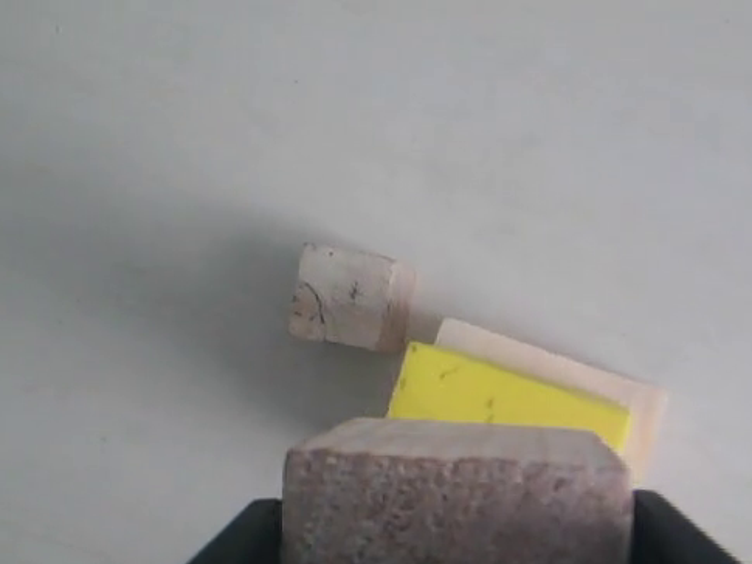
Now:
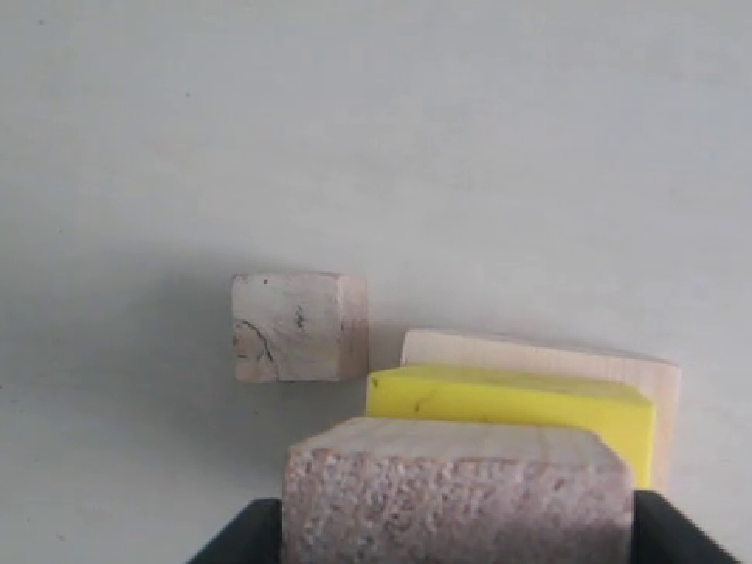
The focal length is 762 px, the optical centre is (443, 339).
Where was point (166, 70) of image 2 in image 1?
[279, 53]
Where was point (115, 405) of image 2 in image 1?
[178, 335]
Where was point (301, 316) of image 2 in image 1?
[355, 289]
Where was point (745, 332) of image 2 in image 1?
[739, 379]
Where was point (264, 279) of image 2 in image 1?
[330, 251]
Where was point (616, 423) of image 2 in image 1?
[598, 421]
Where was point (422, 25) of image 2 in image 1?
[509, 56]
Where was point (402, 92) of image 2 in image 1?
[480, 111]
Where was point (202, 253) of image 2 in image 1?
[279, 218]
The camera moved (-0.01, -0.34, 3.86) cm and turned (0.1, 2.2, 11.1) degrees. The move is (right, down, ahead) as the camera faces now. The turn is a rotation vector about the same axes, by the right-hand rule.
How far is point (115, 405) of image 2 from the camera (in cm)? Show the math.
Match in image 1: (178, 335)
Lens distortion: small
Without the rotation = (178, 335) rotated by (-0.1, -2.2, -11.1) degrees = (149, 391)
Parallax in x = 149 - 115 = 34 px
Pixels from centre = 149 - 443 = -294 px
Depth = (focal length · move right - pixels from centre · move ahead) / parallax = (762 · (-0.01) - (-294) · 3.86) / 34 = (-7.62 - (-1134.84)) / 34 = 1127.22 / 34 = 33.2 cm
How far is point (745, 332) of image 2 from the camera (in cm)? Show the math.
Match in image 1: (739, 379)
Lens distortion: small
Without the rotation = (739, 379) rotated by (-0.1, -2.2, -11.1) degrees = (708, 326)
Parallax in x = 708 - 745 = -37 px
Pixels from centre = 708 - 443 = 265 px
Depth = (focal length · move right - pixels from centre · move ahead) / parallax = (762 · (-0.01) - 265 · 3.86) / (-37) = (-7.62 - 1022.9) / (-37) = -1030.52 / (-37) = 27.9 cm
